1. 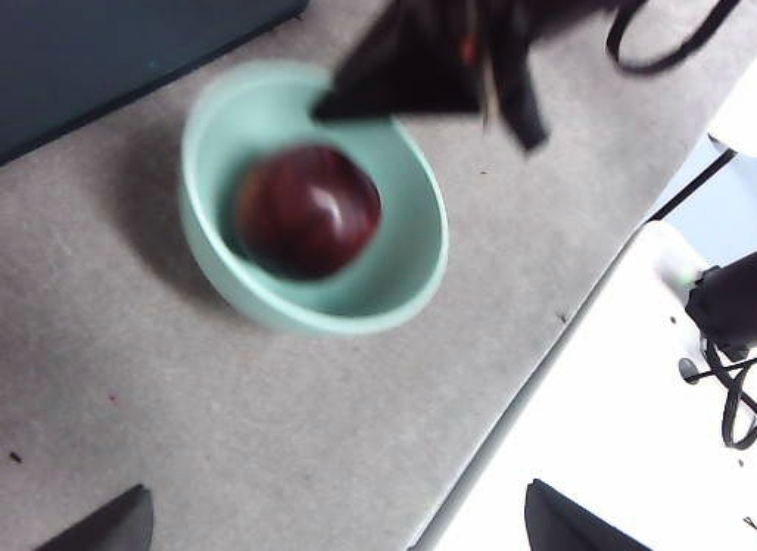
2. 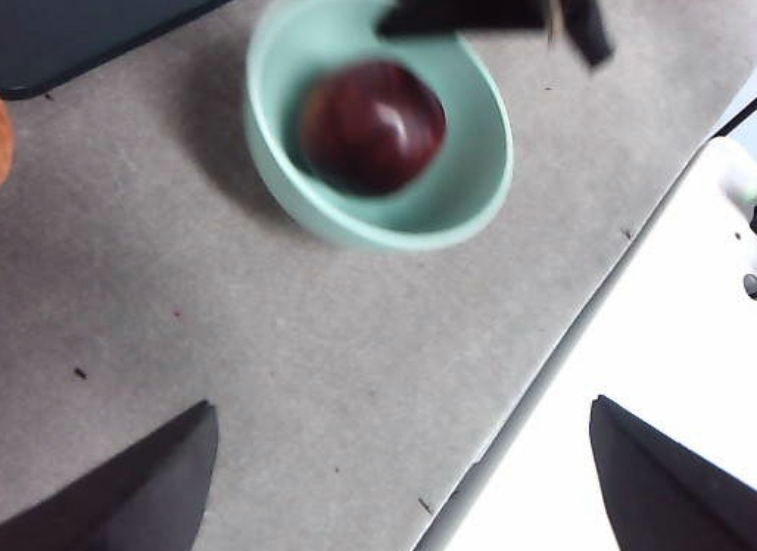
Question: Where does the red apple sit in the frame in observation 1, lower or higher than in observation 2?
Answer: lower

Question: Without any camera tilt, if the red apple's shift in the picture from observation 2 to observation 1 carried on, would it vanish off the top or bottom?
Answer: bottom

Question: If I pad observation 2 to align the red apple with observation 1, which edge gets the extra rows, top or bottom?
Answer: top

